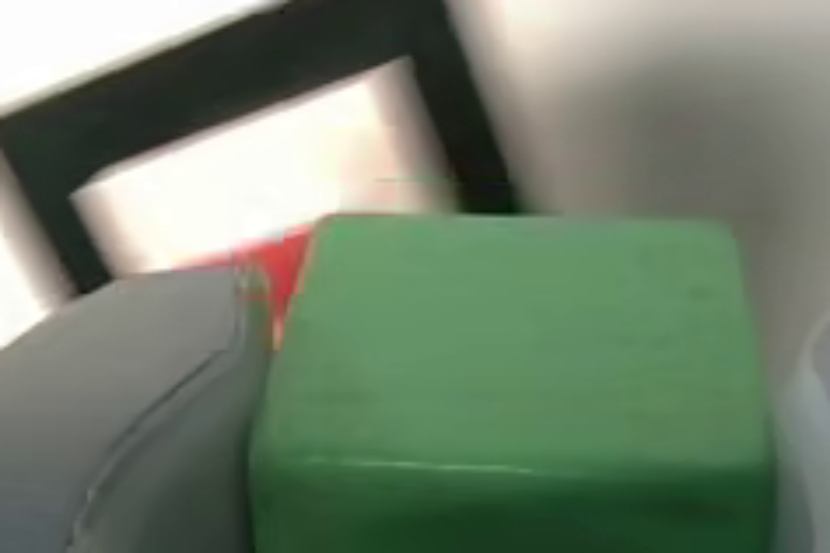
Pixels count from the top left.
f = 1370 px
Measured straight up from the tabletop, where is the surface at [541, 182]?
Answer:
0 millimetres
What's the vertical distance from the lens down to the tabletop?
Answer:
240 millimetres
